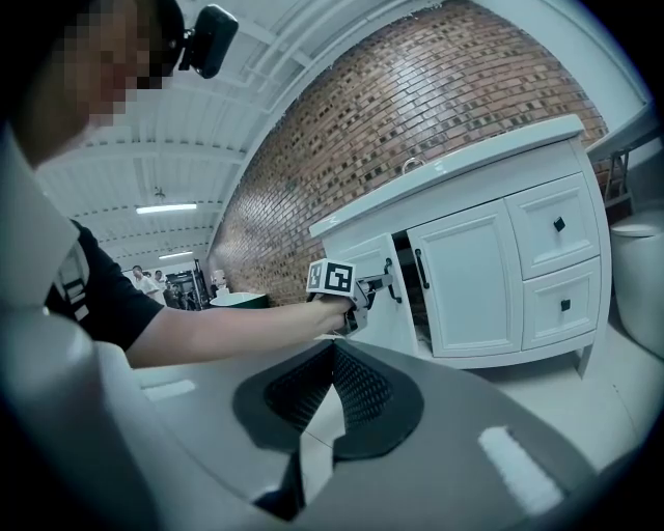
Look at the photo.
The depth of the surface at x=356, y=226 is 56.4 cm.
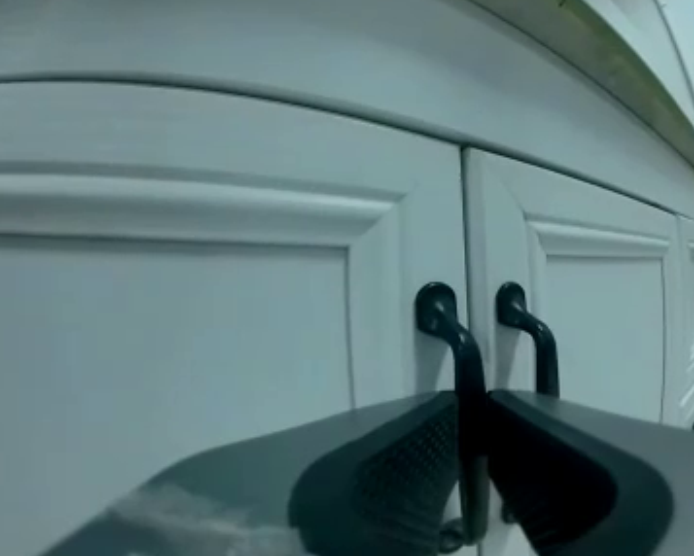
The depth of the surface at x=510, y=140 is 11.2 cm.
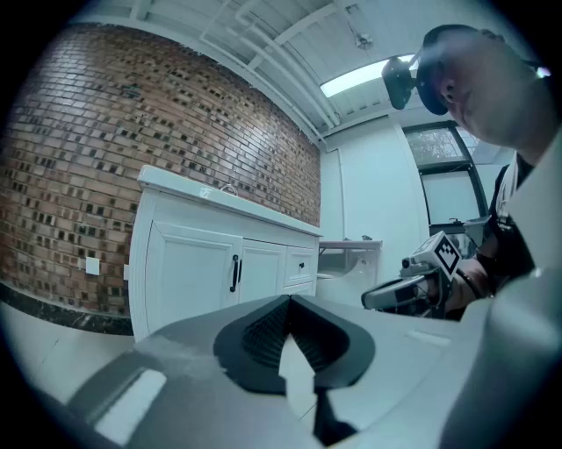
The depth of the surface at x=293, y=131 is 154.8 cm.
